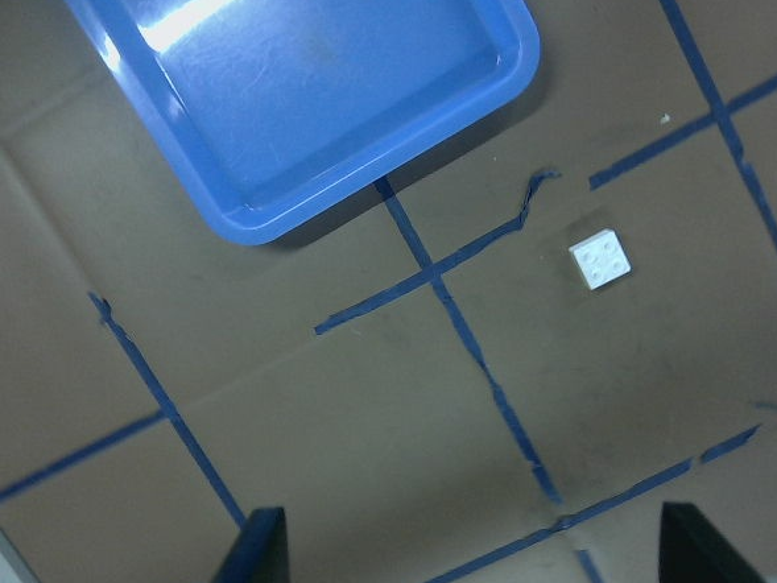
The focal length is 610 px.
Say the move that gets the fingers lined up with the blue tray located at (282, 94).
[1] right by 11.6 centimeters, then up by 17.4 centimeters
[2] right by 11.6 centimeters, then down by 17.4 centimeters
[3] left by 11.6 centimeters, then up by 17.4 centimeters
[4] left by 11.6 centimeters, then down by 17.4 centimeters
3

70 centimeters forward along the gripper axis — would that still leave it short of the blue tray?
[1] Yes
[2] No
2

